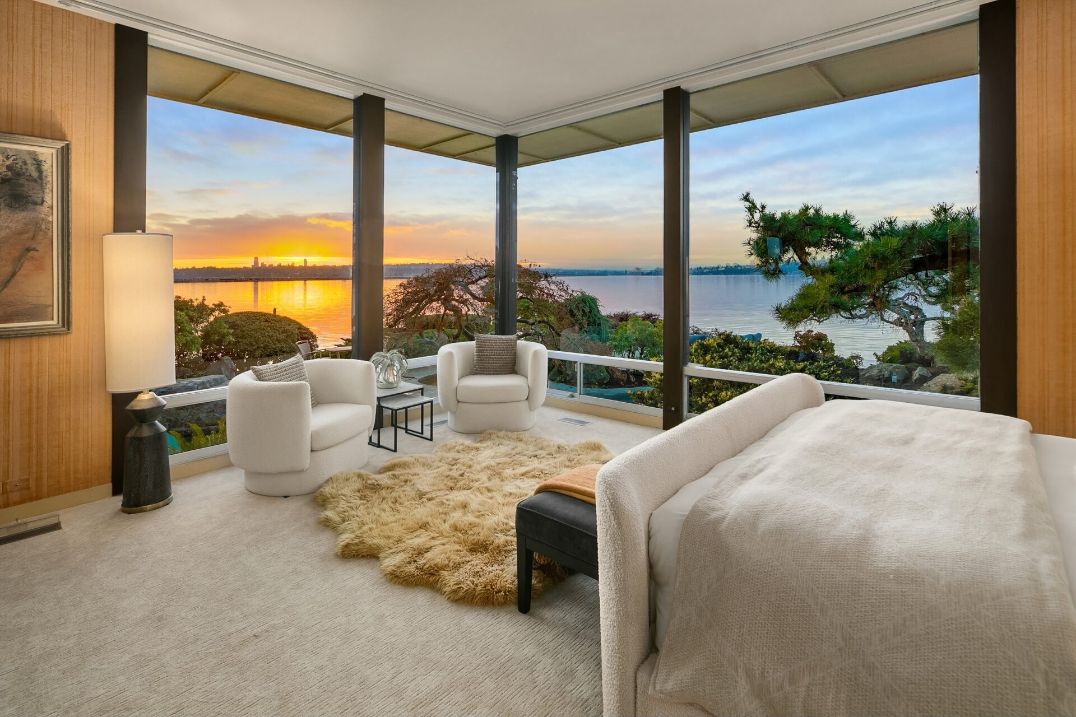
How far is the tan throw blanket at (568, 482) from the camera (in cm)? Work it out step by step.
Opposite edges: (534, 490), (595, 490)
Real span ≈ 23.4 cm
Apparent span = 595 − 534 = 61 px
Focal length ≈ 560 px
Depth = focal length × real span / apparent span = 560 × 23.4 / 61 = 214.8 cm
